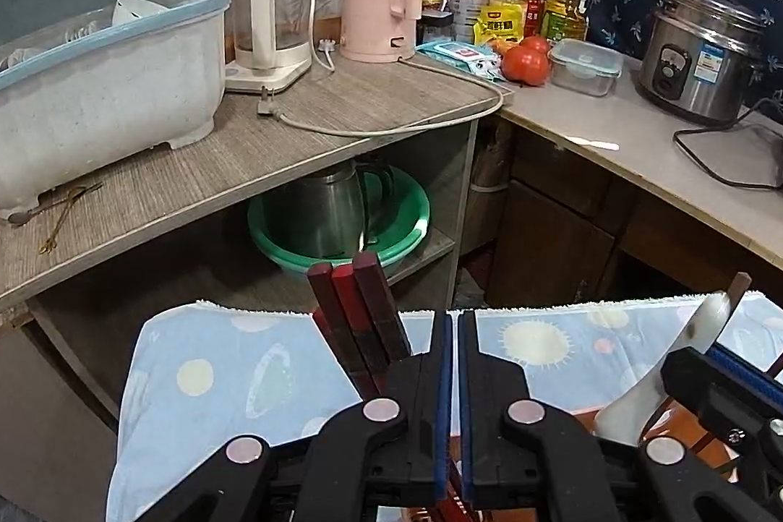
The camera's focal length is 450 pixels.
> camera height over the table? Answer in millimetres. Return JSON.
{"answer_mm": 309}
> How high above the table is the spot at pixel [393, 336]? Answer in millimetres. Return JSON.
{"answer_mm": 197}
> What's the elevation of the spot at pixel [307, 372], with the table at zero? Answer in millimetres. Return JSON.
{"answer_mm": 0}
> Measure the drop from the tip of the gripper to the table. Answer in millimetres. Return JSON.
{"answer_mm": 203}
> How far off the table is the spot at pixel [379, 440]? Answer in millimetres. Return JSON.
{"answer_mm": 232}
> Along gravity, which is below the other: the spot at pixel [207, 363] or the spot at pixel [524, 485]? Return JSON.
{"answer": "spot at pixel [207, 363]"}
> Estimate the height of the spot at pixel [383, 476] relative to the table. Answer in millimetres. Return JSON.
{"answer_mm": 233}
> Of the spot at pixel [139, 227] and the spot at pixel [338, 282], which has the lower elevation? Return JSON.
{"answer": "spot at pixel [139, 227]"}
